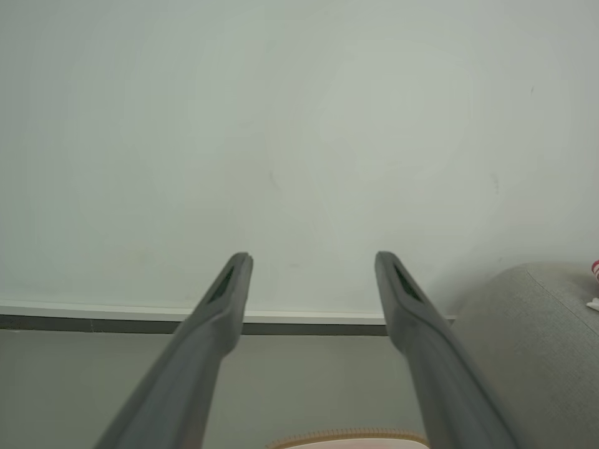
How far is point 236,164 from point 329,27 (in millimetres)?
232

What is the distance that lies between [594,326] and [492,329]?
0.484ft

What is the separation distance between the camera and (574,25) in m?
0.46

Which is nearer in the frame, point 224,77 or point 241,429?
point 224,77

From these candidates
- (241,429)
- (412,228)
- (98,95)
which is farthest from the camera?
(412,228)

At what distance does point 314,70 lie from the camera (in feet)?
1.43

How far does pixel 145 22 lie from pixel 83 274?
0.42 meters

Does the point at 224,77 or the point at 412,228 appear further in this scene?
the point at 412,228

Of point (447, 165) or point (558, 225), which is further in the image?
point (558, 225)

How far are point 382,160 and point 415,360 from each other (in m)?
0.48

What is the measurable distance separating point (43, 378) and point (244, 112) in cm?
56.2

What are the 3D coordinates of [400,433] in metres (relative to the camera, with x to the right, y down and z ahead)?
(0.140, 0.292, 0.400)

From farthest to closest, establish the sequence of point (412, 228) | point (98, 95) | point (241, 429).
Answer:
point (412, 228)
point (241, 429)
point (98, 95)

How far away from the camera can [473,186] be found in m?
0.58

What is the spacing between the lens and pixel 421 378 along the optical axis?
69 millimetres

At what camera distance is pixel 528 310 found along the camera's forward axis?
474 mm

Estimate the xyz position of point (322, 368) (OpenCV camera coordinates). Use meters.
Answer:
(0.050, 0.308, 0.630)

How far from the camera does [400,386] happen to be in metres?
0.63

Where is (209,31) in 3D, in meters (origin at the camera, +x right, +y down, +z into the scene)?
(-0.115, -0.248, 0.396)

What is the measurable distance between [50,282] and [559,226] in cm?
105.0

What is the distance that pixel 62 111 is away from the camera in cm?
41.2

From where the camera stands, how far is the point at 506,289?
20.63 inches

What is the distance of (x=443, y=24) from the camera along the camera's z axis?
43.2 cm
